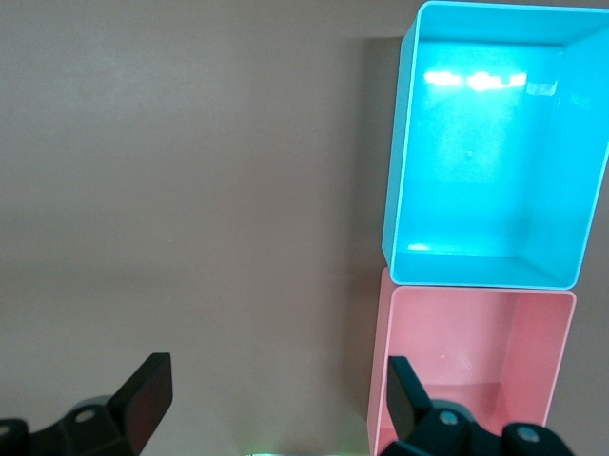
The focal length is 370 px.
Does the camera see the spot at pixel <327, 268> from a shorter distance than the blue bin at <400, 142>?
no
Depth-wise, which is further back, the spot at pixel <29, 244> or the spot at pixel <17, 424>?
spot at pixel <29, 244>
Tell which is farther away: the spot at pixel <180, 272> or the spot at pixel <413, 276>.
spot at pixel <180, 272>
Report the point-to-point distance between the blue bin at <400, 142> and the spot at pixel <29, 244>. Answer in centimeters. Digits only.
55.5
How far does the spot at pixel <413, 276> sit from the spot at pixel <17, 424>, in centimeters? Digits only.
43.1
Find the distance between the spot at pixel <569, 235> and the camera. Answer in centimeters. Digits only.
46.9
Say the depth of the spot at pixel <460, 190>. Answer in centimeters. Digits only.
53.5
